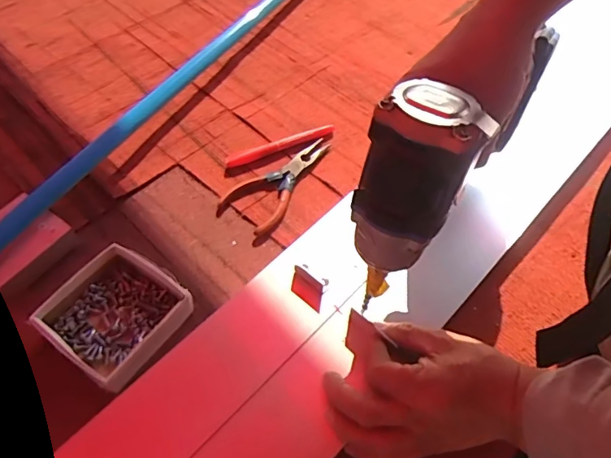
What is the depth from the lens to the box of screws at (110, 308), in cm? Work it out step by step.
Edges: (158, 265), (70, 361)
Physical span across the line of sight ≈ 11.7 cm
Span in pixels = √((158 − 70)² + (361 − 265)²) = 130 px
Focal length ≈ 480 px
Depth = focal length × physical span ÷ span in pixels = 480 × 11.7 ÷ 130 = 43.2 cm
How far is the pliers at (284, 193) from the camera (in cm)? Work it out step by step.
Edges: (216, 212), (330, 147)
Physical span across the line of sight ≈ 14.8 cm
Span in pixels = √((330 − 216)² + (212 − 147)²) = 131 px
Depth = focal length × physical span ÷ span in pixels = 480 × 14.8 ÷ 131 = 54.2 cm
